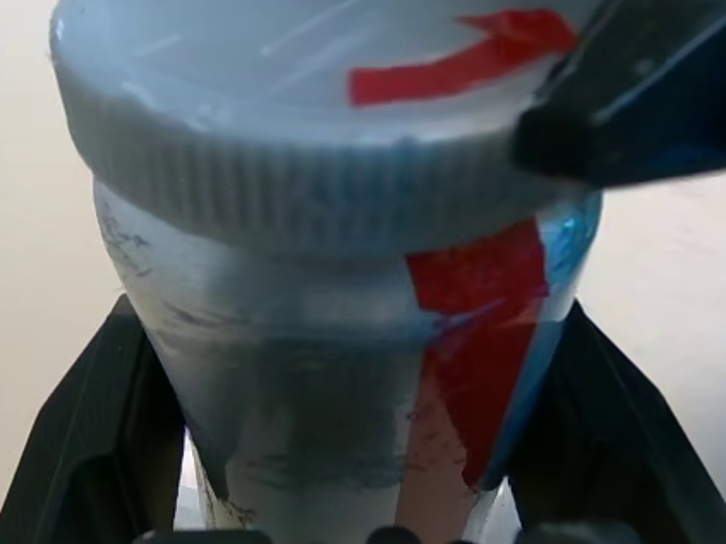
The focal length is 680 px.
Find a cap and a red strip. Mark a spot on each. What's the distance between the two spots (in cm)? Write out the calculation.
Cap: pixel (299, 71), depth ≈ 5.7 cm
Red strip: pixel (524, 36), depth ≈ 5.9 cm
Difference in the image plane ≈ 2.0 cm
Depth difference = 5.9 - 5.7 = 0.2 cm
Distance = √(difference in the image plane² + depth difference²) = √(2.0² + 0.2²) = 2.0 cm
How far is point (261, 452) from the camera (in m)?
0.081
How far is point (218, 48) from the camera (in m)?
0.060
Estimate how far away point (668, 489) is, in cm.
7.0
